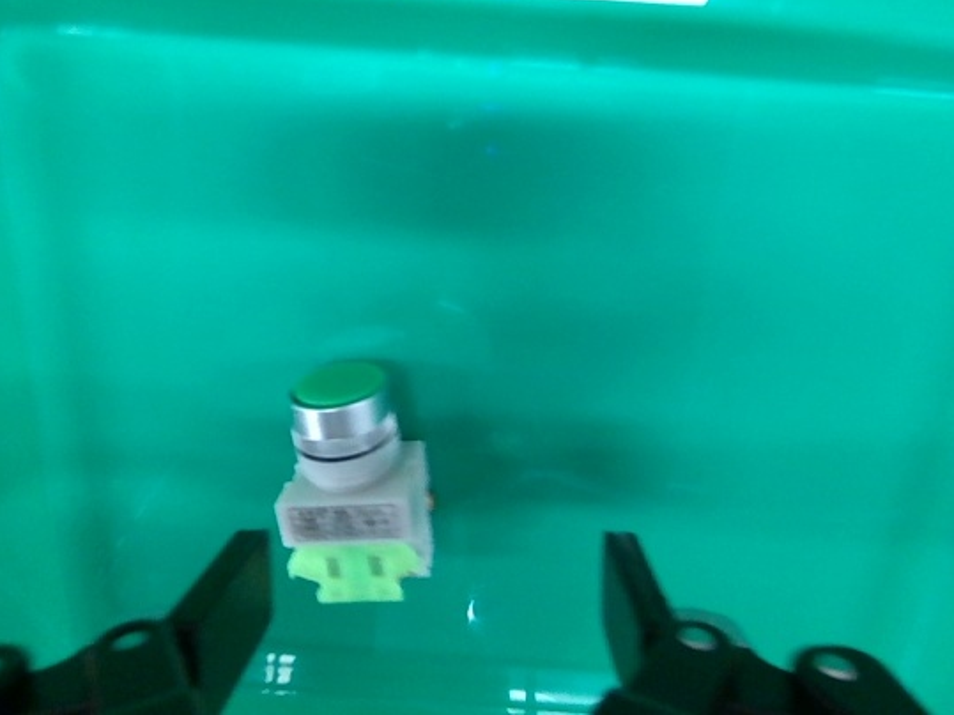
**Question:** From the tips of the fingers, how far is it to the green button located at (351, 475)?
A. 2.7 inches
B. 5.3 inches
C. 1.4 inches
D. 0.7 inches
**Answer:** C.

